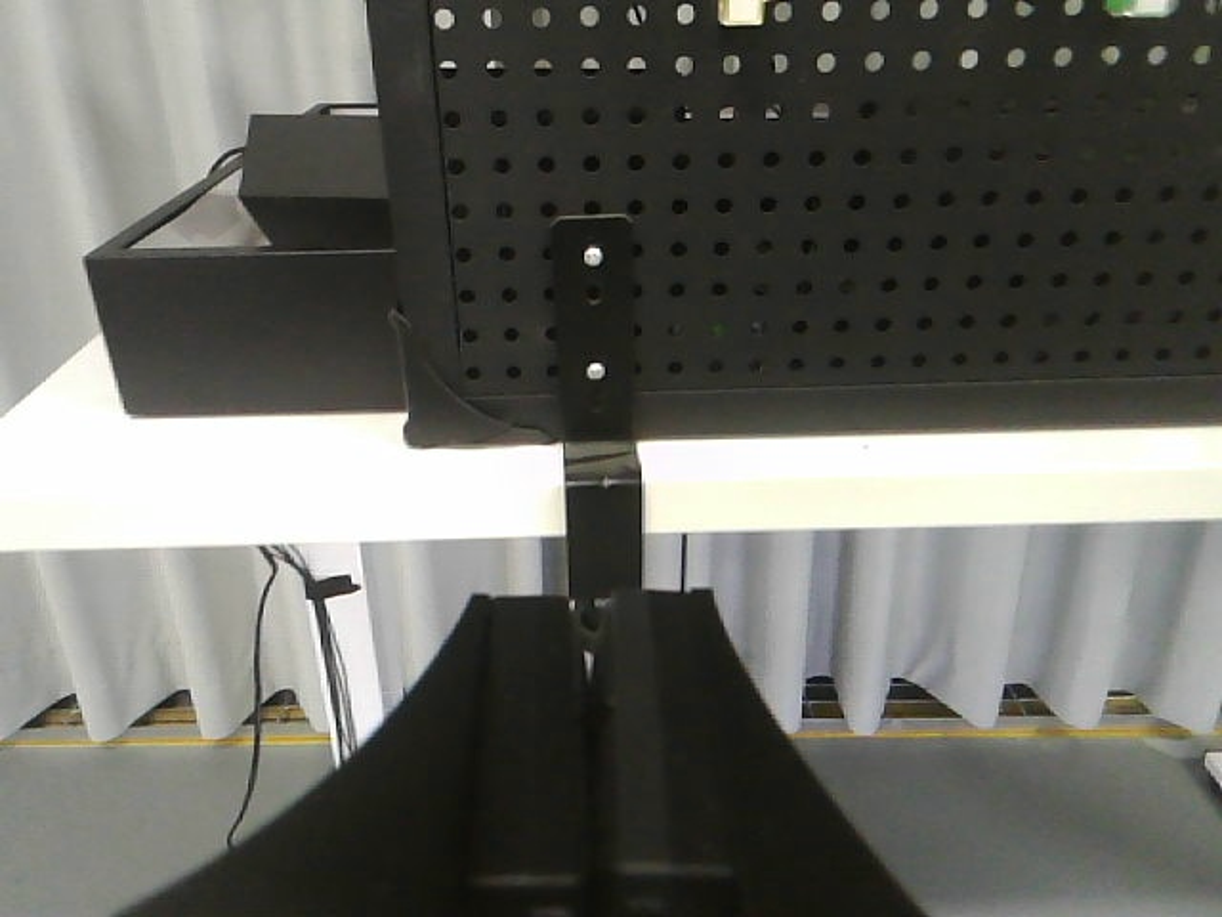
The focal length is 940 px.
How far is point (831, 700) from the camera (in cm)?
139.7
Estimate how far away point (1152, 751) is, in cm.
135.3
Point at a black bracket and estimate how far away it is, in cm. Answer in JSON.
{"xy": [592, 247], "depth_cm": 34.5}
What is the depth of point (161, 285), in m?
0.388
